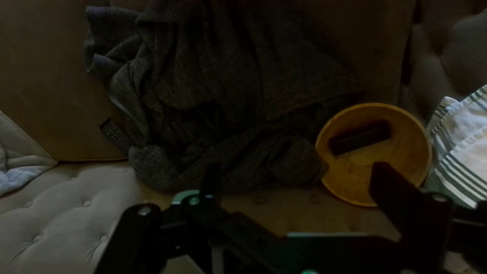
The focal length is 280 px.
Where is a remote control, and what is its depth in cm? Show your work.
Location: (115, 135)
Endpoints: (102, 123), (129, 148)
Size in the image = √((129 - 102)² + (148 - 123)²) = 37 px
True size ≈ 10.4 cm
Depth = focal length × true size / size in the image = 280 × 10.4 / 37 = 78.7 cm
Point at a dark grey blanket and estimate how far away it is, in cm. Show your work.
Location: (213, 84)
Endpoints: (109, 96), (361, 96)
Size in the image = 361 - 109 = 252 px
True size ≈ 68.9 cm
Depth = focal length × true size / size in the image = 280 × 68.9 / 252 = 76.6 cm
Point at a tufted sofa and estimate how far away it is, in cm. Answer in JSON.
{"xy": [68, 213], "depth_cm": 75.7}
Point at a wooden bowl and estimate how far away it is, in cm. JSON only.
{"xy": [406, 156], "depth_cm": 73.8}
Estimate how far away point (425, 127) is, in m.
0.688
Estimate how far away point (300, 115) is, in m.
0.784
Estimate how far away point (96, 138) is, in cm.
83.1
